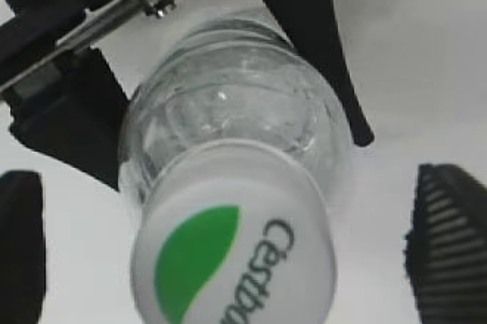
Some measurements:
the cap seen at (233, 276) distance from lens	4.2 inches.
